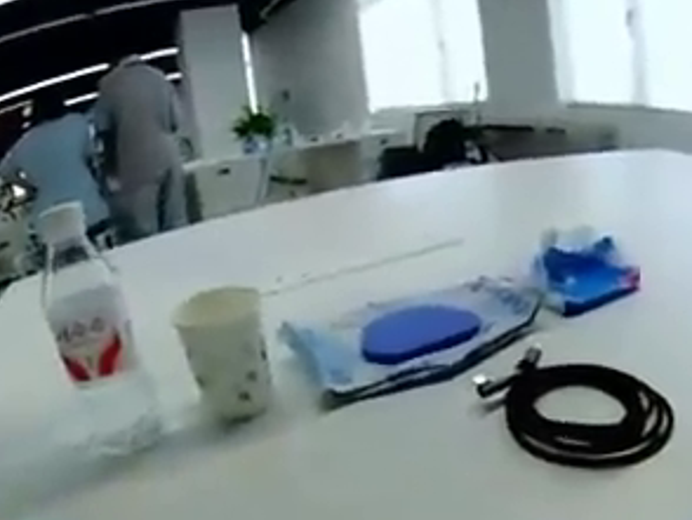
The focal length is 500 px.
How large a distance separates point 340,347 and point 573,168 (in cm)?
112.8

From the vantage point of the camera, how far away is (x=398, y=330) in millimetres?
417

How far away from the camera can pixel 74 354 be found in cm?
28.2

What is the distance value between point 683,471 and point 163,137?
2.782 m

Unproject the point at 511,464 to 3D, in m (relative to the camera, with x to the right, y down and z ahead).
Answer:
(0.097, 0.115, 0.258)

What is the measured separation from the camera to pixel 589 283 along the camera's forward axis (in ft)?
1.531

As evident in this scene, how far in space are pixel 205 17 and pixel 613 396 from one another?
6.175 m

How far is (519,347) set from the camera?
38.7 cm

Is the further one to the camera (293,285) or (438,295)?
(293,285)

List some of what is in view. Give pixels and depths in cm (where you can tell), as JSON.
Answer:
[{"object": "coiled black cable", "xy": [584, 412]}, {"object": "flat blue-and-white pack", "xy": [410, 335], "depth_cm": 40.7}, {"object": "paper cup", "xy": [229, 351], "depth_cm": 31.7}, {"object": "water bottle", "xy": [85, 340]}, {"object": "small blue packet", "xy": [584, 269], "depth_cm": 48.6}]

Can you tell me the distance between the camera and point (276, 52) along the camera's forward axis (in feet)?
20.346

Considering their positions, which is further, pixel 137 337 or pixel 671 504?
pixel 137 337

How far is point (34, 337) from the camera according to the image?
57.9 centimetres

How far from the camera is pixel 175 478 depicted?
11.15 inches

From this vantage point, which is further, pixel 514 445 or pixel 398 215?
pixel 398 215

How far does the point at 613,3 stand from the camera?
221.8cm

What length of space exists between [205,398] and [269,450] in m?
0.067

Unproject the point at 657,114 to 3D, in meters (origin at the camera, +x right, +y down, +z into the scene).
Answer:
(1.590, -0.822, 2.150)
